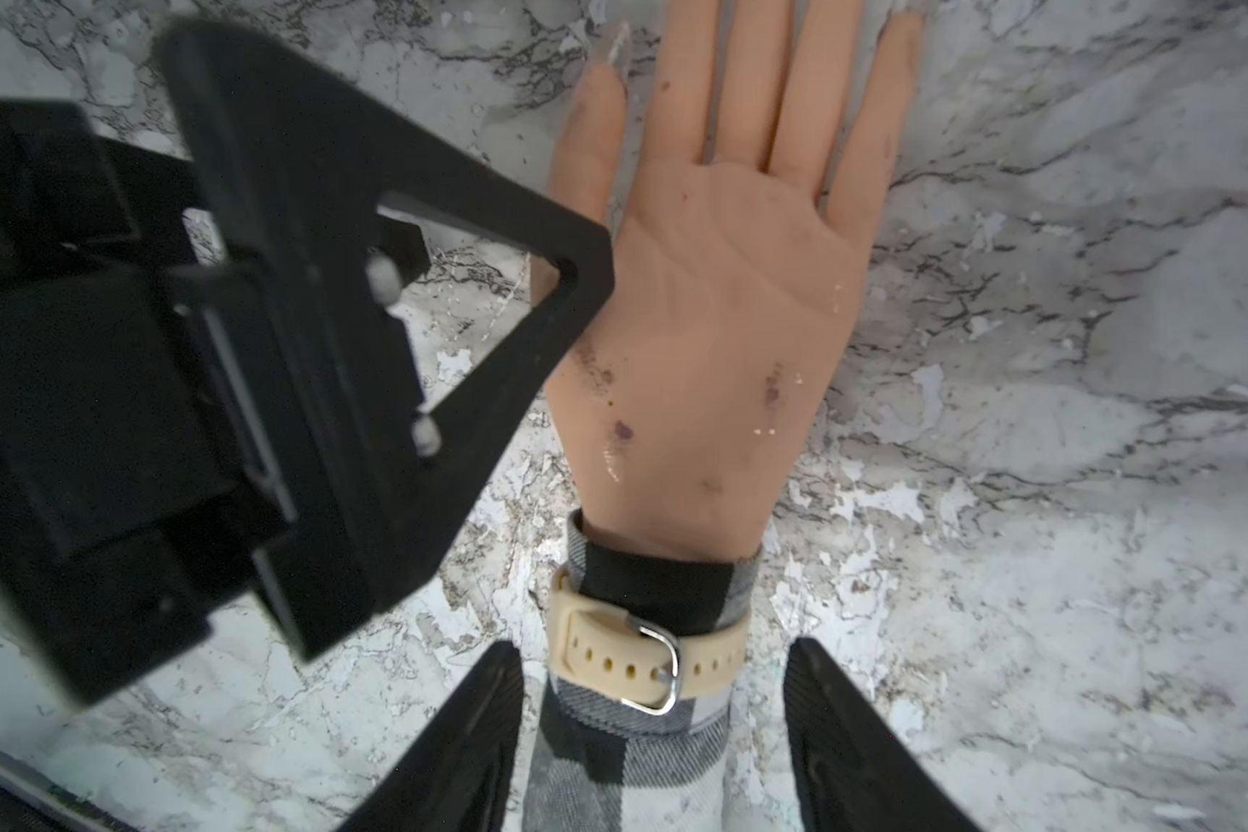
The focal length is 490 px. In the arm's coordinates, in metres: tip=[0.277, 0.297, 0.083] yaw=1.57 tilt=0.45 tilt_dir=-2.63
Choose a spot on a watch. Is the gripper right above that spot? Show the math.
Watch: pixel (603, 652)
Going straight down, the gripper lands at: (665, 610)
Offset right in the picture ≈ -0.015 m
Offset up in the picture ≈ -0.010 m
Picture right, in the arm's axes = (cos(yaw), sin(yaw)) = (cos(1.57), sin(1.57)) = (0.001, 1.000)
Picture up, in the arm's axes = (-sin(yaw), cos(yaw)) = (-1.000, 0.001)
Move = offset right × picture right + offset up × picture up = -0.015 × (0.001, 1.000) + (-0.010) × (-1.000, 0.001) = (0.010, -0.015) m
Target = tip + move = (0.277, 0.297) + (0.010, -0.015) = (0.287, 0.282) m
Length of the move = √(0.010² + (-0.015)²) = 0.018 m
Lined up (within 0.02 m)? 0.018 < 0.02, so yes
